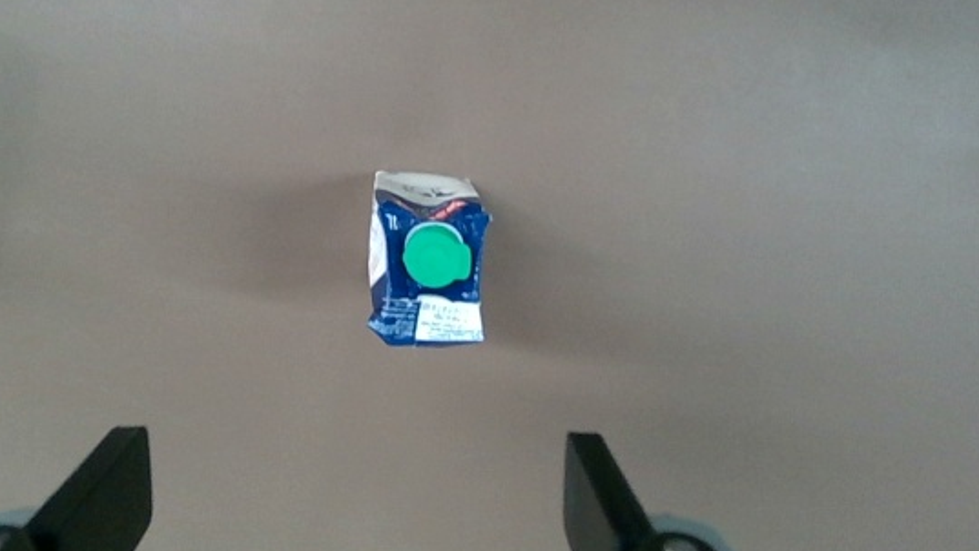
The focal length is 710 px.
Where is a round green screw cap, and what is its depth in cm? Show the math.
Pixel: (436, 258)
Endpoints: (403, 255), (471, 255)
Apparent size = 471 - 403 = 68 px
Physical size ≈ 3.5 cm
Distance from the camera = focal length * physical size / apparent size = 710 * 3.5 / 68 = 36.5 cm
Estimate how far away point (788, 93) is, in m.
0.549
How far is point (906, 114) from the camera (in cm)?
55.0
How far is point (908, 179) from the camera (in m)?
0.556
